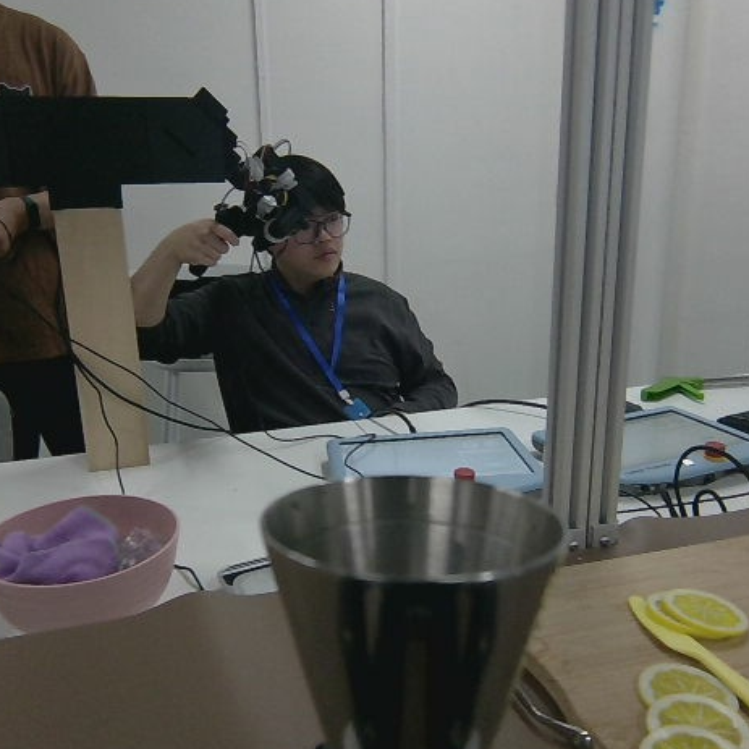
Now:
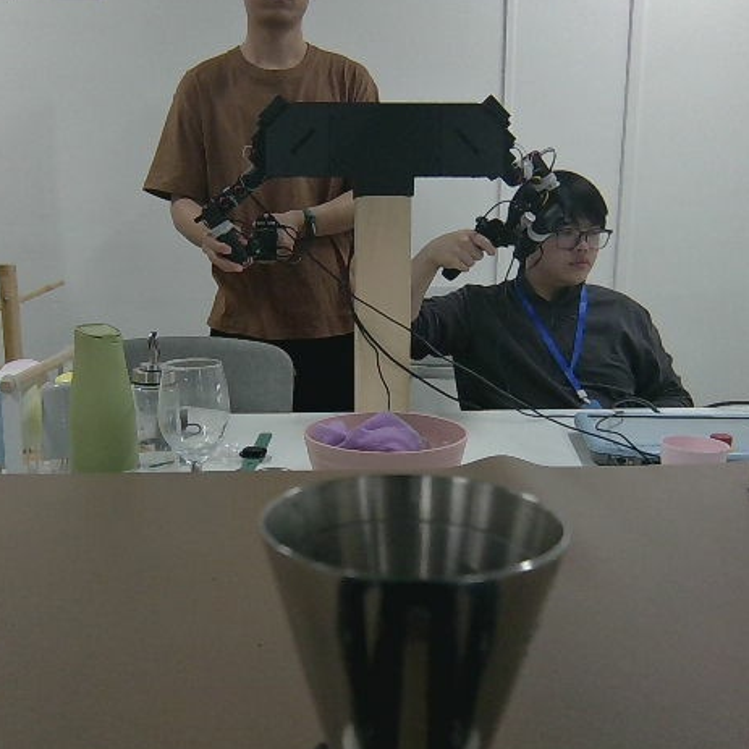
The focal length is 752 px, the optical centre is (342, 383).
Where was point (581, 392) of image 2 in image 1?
[343, 392]
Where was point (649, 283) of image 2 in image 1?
[419, 246]
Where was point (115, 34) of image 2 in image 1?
out of view
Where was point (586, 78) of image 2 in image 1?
[342, 32]
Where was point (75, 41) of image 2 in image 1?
out of view
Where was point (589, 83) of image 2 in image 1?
[346, 38]
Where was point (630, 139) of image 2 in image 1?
[391, 99]
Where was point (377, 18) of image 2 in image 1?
out of view
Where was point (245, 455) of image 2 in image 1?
out of view
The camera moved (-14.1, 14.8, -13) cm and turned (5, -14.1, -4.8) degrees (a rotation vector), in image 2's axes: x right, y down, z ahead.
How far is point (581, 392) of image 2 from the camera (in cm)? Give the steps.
Same point in image 1: (343, 392)
Lens distortion: small
With the camera's turn undone = (343, 392) rotated by (-5, 14.1, 4.8) degrees = (529, 467)
Disparity in y = 467 - 392 = 75 px
Pixels from centre = 467 - 383 = 84 px
Depth = (focal length * move down - pixels from centre * move ahead) / disparity = (752 * 14.8 - 84 * (-13)) / 75 = (11129.6 - (-1092)) / 75 = 12221.6 / 75 = 163.0 cm
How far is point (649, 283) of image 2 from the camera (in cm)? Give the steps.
Same point in image 1: (419, 246)
Lens distortion: small
With the camera's turn undone = (419, 246) rotated by (-5, 14.1, 4.8) degrees = (622, 322)
Disparity in y = 322 - 283 = 39 px
Pixels from centre = 322 - 383 = -61 px
Depth = (focal length * move down - pixels from centre * move ahead) / disparity = (752 * 14.8 - (-61) * (-13)) / 39 = (11129.6 - 793) / 39 = 10336.6 / 39 = 265.0 cm
